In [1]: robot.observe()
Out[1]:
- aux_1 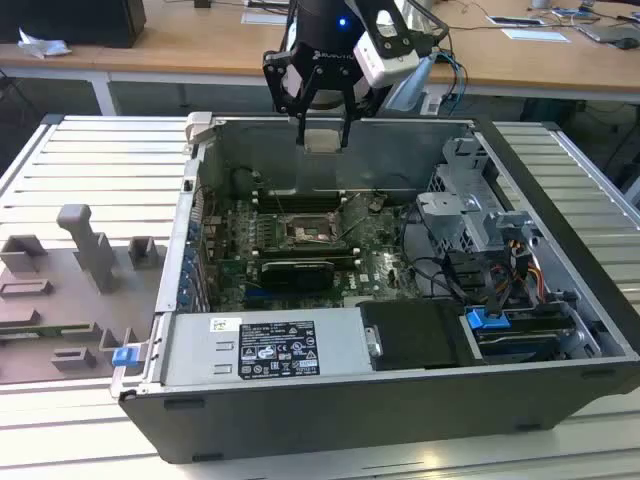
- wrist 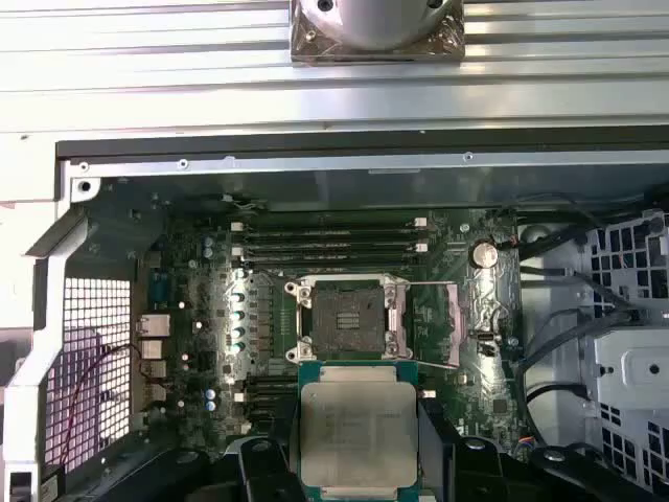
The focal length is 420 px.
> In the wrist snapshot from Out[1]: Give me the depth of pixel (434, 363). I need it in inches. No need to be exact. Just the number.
13
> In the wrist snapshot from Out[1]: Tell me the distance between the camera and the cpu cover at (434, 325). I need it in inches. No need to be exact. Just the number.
13
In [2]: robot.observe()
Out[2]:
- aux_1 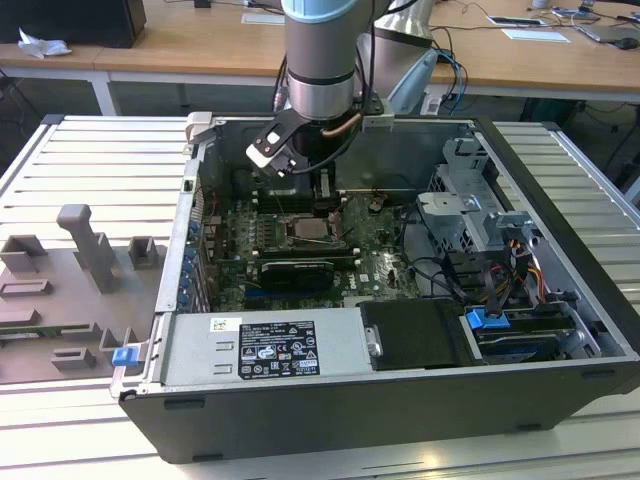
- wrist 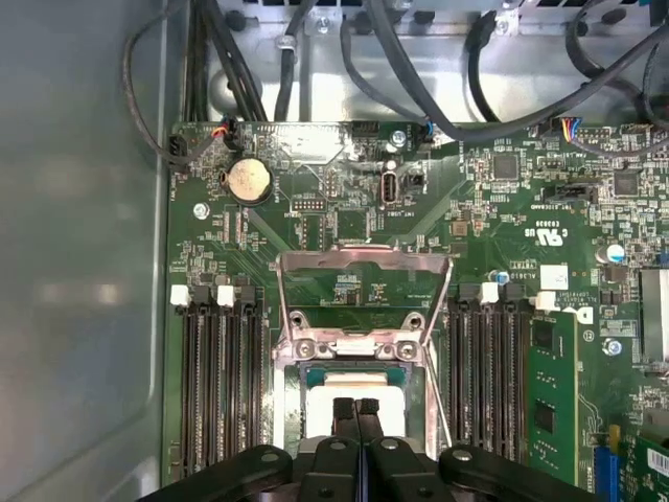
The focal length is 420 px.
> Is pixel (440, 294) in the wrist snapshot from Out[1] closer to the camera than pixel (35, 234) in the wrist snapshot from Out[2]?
No.
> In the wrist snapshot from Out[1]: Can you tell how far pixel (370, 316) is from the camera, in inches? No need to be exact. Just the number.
13
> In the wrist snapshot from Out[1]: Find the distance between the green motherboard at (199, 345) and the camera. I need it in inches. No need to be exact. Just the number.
13
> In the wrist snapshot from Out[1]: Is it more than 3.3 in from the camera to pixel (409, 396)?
Yes.
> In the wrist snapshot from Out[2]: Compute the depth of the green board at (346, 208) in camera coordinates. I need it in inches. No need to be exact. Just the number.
8
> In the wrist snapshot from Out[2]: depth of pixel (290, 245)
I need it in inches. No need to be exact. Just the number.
8
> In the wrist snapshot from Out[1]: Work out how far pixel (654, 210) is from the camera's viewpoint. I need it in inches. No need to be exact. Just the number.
11
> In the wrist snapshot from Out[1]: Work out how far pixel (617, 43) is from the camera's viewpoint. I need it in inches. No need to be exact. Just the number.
15
